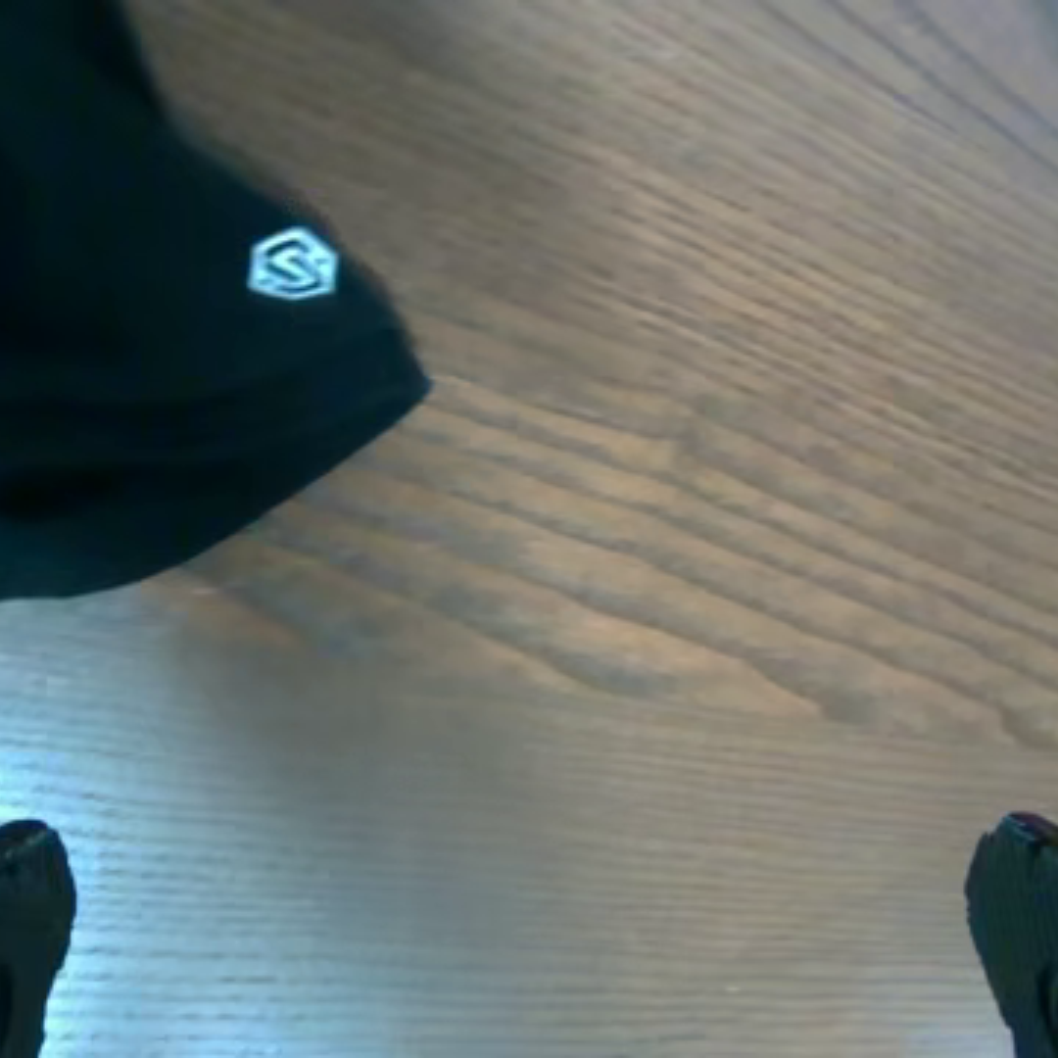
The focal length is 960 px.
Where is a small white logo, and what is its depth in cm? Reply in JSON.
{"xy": [292, 260], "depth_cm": 20.7}
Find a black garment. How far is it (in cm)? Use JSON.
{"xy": [19, 454], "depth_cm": 18.0}
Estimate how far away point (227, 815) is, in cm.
21.8
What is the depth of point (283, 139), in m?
0.216
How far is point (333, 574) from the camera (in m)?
0.226
